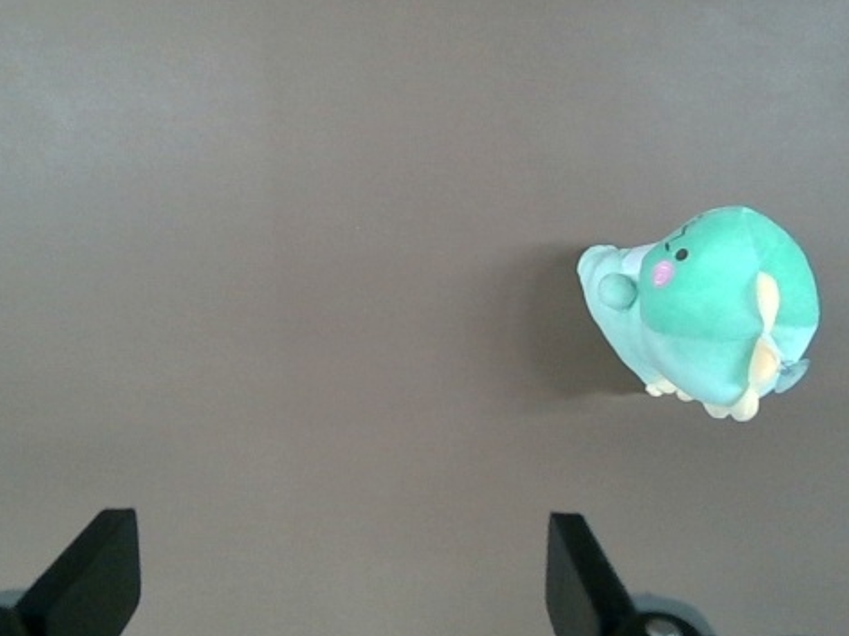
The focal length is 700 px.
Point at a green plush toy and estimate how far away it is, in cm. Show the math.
Position in the image: (709, 310)
Edges: (681, 227), (740, 420)
Span in the image = √((740 − 681)² + (420 − 227)²) = 202 px
Actual span ≈ 12.5 cm
Depth = focal length × actual span / span in the image = 700 × 12.5 / 202 = 43.3 cm
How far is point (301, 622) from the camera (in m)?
0.625
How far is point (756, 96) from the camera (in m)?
0.564
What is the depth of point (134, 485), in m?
0.607
